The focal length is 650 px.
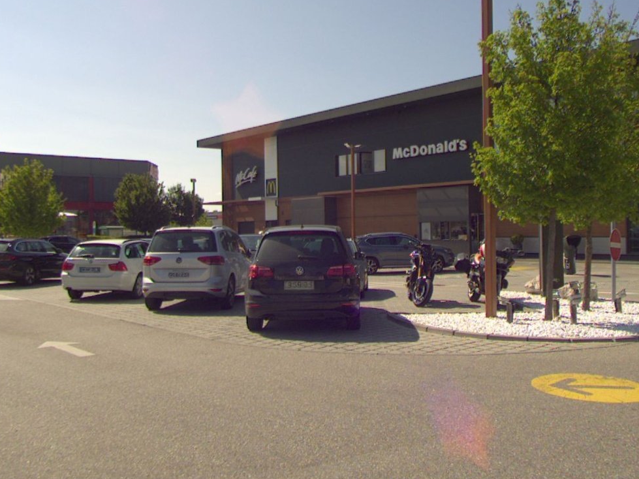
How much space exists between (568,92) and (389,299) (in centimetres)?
651

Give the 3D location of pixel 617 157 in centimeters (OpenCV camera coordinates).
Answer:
(457, -122, 1007)

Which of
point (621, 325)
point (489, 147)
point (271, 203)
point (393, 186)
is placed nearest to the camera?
point (621, 325)

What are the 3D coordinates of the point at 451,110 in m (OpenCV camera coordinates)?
(7.55, -7.14, 37.36)

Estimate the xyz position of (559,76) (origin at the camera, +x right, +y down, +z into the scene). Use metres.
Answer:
(3.32, -2.18, 9.06)

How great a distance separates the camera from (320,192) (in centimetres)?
4355

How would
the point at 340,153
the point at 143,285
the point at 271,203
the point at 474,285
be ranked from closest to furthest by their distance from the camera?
the point at 143,285, the point at 474,285, the point at 340,153, the point at 271,203

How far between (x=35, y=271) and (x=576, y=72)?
1730 cm

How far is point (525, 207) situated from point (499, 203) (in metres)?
0.42

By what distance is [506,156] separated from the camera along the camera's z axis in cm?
944

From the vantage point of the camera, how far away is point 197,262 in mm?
12424

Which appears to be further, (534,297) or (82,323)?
(534,297)

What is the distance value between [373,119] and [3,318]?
32998 mm

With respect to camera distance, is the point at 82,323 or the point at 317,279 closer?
the point at 317,279

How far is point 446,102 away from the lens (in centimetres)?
3752

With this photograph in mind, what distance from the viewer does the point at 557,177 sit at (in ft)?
30.1

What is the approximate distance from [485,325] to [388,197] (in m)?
32.0

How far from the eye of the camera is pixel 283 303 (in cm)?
918

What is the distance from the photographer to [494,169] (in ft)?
31.0

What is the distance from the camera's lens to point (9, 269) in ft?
63.0

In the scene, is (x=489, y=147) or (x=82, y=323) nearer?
(x=489, y=147)

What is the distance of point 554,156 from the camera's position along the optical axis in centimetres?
897

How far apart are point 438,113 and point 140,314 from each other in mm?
29073
